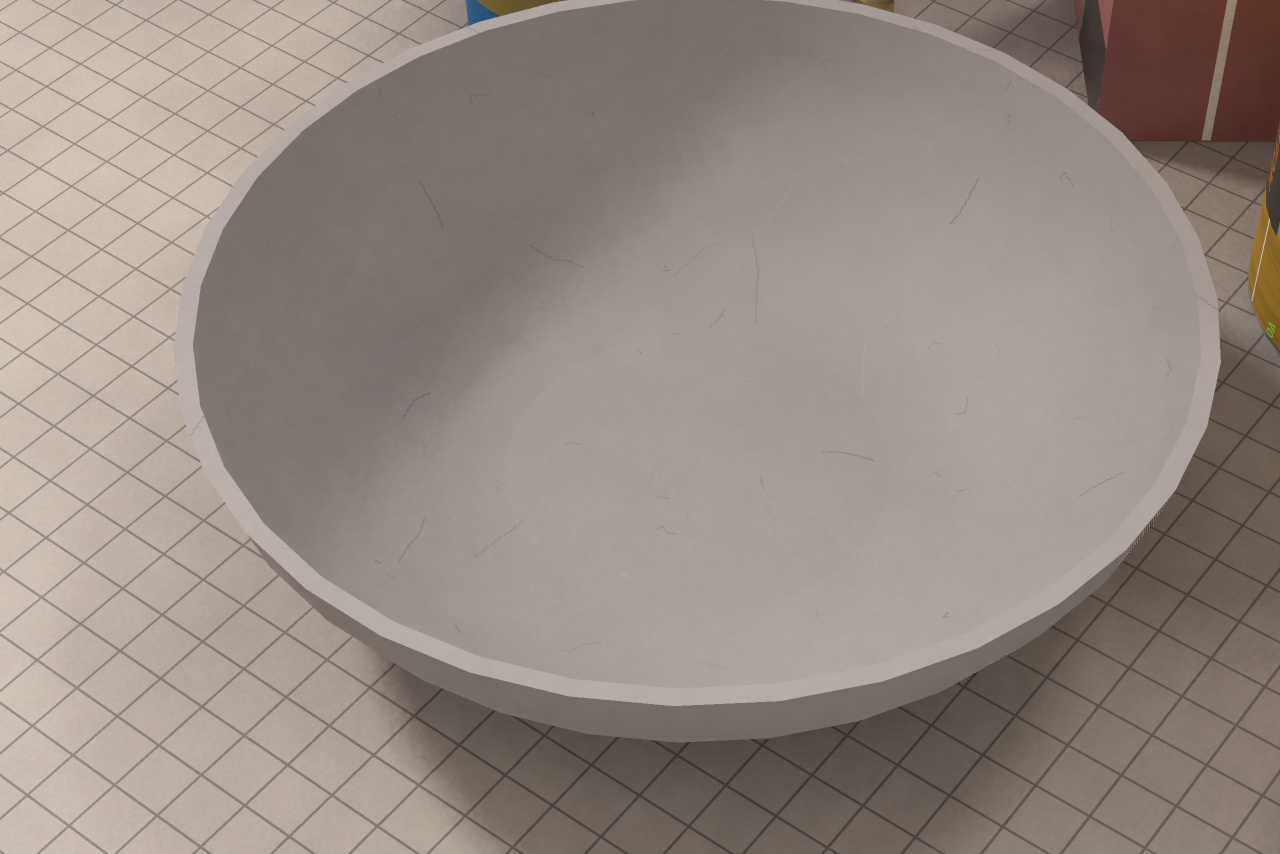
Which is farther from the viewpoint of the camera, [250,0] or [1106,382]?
[250,0]

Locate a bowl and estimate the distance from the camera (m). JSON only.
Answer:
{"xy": [697, 361], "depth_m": 0.418}

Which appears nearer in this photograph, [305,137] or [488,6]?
[305,137]

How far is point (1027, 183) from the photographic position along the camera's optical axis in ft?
1.35

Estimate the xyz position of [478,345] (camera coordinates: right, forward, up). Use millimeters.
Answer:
(-29, 419, 15)

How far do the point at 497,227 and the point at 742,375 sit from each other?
53 millimetres

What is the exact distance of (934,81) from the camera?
42.0cm

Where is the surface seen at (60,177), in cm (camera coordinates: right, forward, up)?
(-11.5, 46.5, 4.9)

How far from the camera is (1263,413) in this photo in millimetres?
411

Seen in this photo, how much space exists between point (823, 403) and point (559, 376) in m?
0.05

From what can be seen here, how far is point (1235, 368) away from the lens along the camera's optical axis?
419 mm

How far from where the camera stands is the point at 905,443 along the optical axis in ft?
1.32

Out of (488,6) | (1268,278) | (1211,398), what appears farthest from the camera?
(488,6)

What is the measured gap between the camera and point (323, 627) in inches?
15.07

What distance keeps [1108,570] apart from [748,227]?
0.406ft

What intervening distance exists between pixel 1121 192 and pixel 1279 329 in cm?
4.3

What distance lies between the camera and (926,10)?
49.6cm

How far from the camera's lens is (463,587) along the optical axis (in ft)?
1.25
